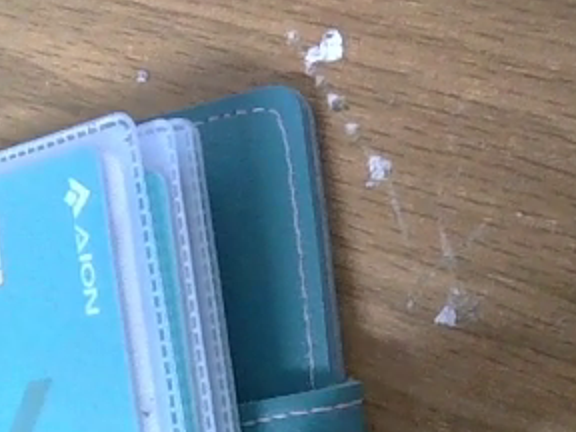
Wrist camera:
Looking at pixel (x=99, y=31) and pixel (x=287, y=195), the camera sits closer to pixel (x=287, y=195).
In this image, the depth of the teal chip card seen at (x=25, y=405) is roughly 0.110 m.
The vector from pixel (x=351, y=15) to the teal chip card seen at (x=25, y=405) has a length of 0.070 m.
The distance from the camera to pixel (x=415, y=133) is 0.103 m.
